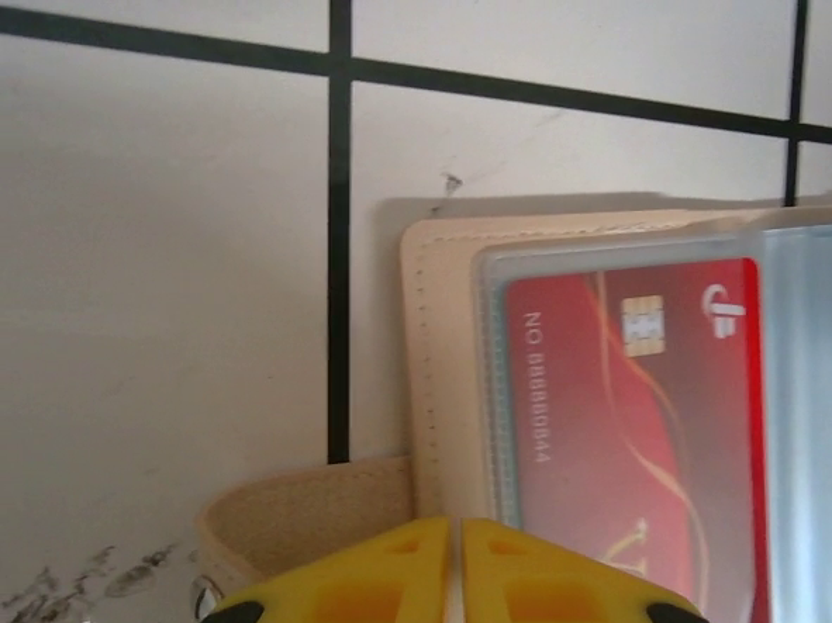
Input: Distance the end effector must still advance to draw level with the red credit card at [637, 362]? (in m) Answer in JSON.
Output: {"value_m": 0.023}
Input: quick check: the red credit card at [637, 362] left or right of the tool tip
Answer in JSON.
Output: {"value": "right"}
